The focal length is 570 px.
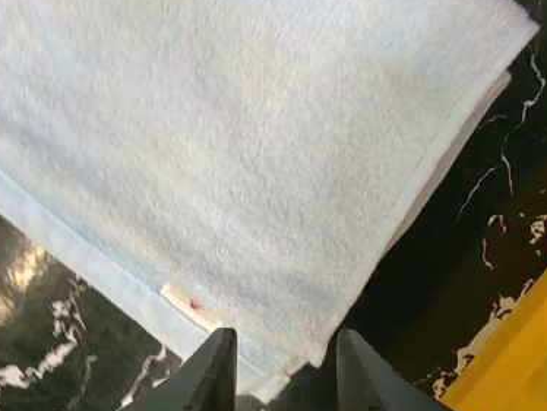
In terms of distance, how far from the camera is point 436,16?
214 millimetres

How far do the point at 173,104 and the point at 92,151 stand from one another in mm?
38

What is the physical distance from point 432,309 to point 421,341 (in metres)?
0.015

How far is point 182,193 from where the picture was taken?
0.780ft

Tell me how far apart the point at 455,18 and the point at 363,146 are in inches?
2.20

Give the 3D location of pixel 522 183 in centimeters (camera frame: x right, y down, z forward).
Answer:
(10.4, -0.9, 23.8)

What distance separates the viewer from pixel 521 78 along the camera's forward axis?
238 millimetres

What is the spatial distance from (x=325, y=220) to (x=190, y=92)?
0.075 metres

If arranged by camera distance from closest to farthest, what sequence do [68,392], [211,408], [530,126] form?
[211,408]
[530,126]
[68,392]

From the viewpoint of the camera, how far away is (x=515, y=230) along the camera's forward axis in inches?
9.39

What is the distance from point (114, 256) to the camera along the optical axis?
24.6 cm

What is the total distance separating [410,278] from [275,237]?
62mm

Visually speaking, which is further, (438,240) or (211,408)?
(438,240)

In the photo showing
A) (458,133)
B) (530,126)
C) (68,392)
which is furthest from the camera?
(68,392)

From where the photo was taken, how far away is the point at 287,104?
0.770 feet

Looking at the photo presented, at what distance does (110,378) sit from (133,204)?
0.274 feet

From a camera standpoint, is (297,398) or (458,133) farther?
(297,398)

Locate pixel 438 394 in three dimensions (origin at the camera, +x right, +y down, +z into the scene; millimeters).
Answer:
(73, 83, 243)

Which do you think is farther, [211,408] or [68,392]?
[68,392]

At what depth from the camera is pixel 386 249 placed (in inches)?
8.86

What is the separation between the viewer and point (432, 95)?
21.5cm

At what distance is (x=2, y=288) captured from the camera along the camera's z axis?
0.262 metres

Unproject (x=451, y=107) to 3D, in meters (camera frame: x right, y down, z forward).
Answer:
(0.065, -0.035, 0.212)
